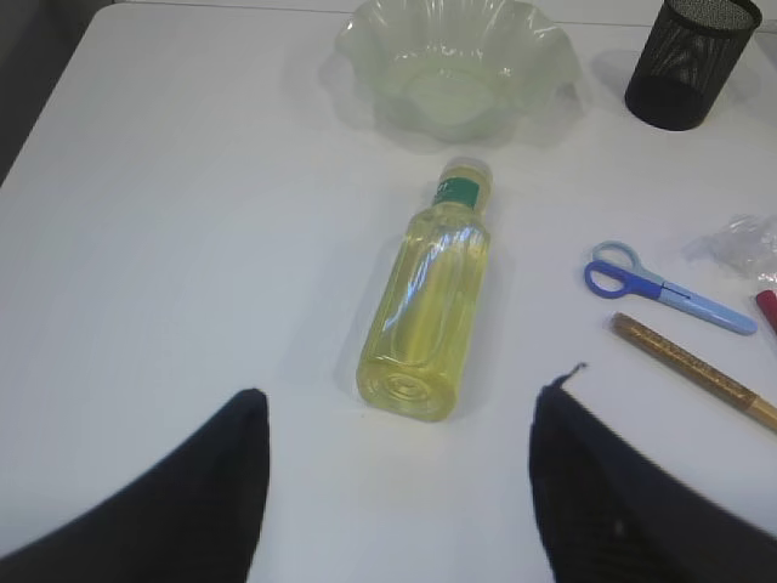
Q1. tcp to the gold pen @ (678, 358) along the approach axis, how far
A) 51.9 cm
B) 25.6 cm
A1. B)

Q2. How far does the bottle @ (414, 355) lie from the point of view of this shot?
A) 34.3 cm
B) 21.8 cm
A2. A)

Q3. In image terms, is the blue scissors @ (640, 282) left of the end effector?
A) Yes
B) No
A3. B)

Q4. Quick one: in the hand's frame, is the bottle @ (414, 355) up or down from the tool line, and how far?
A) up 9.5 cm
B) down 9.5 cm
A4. B)

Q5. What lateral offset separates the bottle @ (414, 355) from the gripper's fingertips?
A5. Right 1.1 cm

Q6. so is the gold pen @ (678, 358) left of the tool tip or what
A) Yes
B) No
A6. B)

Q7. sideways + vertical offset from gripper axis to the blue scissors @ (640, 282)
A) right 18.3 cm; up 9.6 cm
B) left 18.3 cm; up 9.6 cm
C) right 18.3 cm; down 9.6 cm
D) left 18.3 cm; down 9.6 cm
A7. C)

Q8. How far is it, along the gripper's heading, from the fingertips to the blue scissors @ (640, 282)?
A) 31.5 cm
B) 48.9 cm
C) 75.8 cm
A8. A)

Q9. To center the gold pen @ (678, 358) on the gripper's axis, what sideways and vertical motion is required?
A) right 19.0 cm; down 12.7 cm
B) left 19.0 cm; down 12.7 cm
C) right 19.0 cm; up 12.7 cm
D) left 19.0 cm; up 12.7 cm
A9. A)

